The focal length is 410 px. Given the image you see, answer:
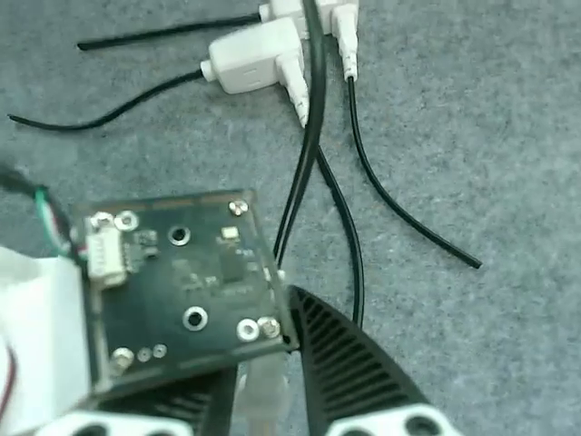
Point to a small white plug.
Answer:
(263, 395)

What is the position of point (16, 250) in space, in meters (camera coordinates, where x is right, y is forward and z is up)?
(-0.152, 0.219, -0.017)

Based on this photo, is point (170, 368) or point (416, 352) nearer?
point (170, 368)

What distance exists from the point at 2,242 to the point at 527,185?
0.901 ft

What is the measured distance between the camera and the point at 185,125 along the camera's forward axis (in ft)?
0.775

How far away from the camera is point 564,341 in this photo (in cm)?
17.4

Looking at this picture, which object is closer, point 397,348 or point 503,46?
point 397,348

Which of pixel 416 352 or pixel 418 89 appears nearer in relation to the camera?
pixel 416 352

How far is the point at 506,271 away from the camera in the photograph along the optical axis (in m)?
0.187

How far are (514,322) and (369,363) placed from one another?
11.6 cm

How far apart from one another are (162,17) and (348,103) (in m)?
0.140

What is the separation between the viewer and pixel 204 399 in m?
0.083

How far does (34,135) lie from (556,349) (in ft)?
0.971

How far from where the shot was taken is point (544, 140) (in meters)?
0.208

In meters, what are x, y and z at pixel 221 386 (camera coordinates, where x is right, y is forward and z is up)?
(-0.017, 0.089, -0.037)

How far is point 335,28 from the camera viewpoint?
9.03 inches

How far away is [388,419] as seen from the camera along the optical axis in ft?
0.251

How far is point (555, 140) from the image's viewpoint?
20.8cm
